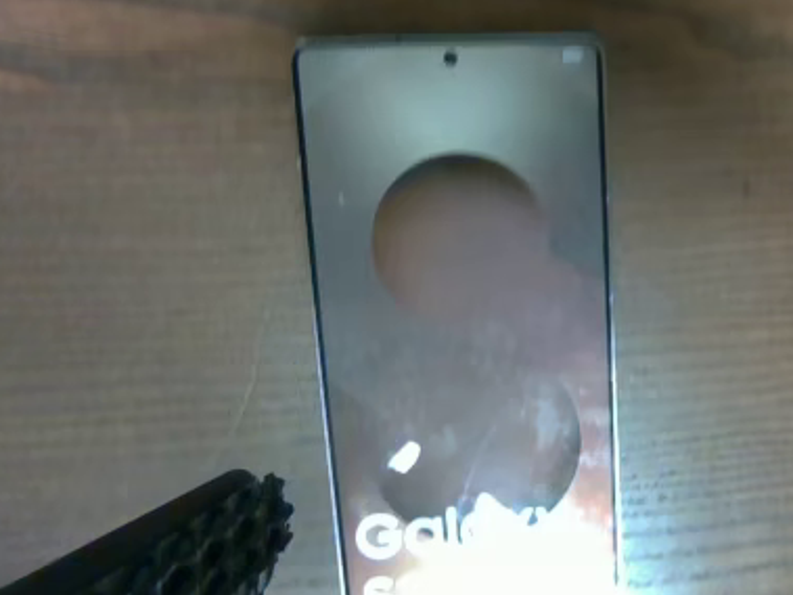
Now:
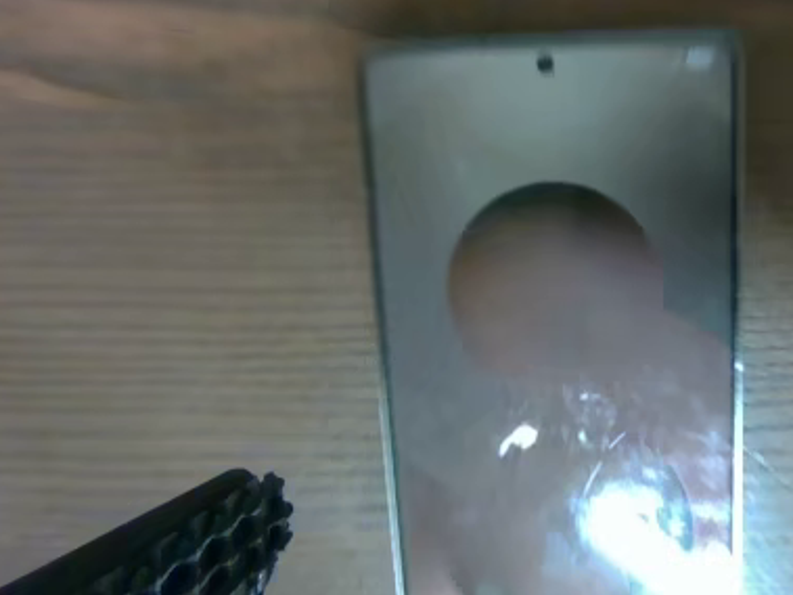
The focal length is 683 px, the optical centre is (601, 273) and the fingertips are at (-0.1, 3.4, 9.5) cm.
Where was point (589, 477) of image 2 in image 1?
[496, 399]
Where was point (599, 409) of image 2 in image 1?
[502, 340]
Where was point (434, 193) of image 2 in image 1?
[357, 164]
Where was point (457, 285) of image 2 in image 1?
[379, 242]
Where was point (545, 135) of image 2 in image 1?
[450, 116]
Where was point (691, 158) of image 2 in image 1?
[568, 135]
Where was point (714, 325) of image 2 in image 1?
[592, 268]
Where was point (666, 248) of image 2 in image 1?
[551, 207]
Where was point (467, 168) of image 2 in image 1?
[386, 143]
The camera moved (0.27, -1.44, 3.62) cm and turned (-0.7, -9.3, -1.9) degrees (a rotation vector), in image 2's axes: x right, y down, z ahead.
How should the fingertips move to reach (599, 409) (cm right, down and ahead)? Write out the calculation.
Same point in image 1: (502, 340)
Lens distortion: small
Corrected for the turn = (502, 340) rotated by (0.7, 9.3, 1.9) degrees = (612, 329)
Parallax in y = 329 - 409 = -80 px
Pixels from centre = 329 - 273 = 56 px
Depth = (focal length * move down - pixels from centre * move ahead) / parallax = (683 * (-1.44) - 56 * 3.62) / (-80) = (-983.52 - 202.72) / (-80) = -1186.24 / (-80) = 14.8 cm
Right of the camera = (x - centre x) * depth / focal length = (599 - 601) * 14.8 / 683 = 0.0 cm
Down from the camera = (y - centre y) * depth / focal length = (409 - 273) * 14.8 / 683 = 2.9 cm
From the fingertips = (right, down, depth) - fingertips = (0.0, 2.9, 14.8) - (-0.1, 3.4, 9.5) = (0.1, -0.5, 5.3) cm
If I closed now, would that point be between the fingertips? no
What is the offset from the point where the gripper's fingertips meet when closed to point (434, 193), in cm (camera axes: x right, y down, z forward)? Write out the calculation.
Same point in image 1: (357, 164)
Lens distortion: small
Corrected for the turn = (357, 164) rotated by (0.7, 9.3, 1.9) degrees = (479, 154)
Parallax in x = 479 - 434 = 45 px
Pixels from centre = 479 - 601 = -122 px
Depth = (focal length * move right - pixels from centre * move ahead) / parallax = (683 * 0.27 - (-122) * 3.62) / 45 = (184.41 - (-441.64)) / 45 = 626.05 / 45 = 13.9 cm
Right of the camera = (x - centre x) * depth / focal length = (434 - 601) * 13.9 / 683 = -3.4 cm
Down from the camera = (y - centre y) * depth / focal length = (193 - 273) * 13.9 / 683 = -1.6 cm
From the fingertips = (right, down, depth) - fingertips = (-3.4, -1.6, 13.9) - (-0.1, 3.4, 9.5) = (-3.3, -5.0, 4.4) cm
If I closed now, would that point be between the fingertips? no
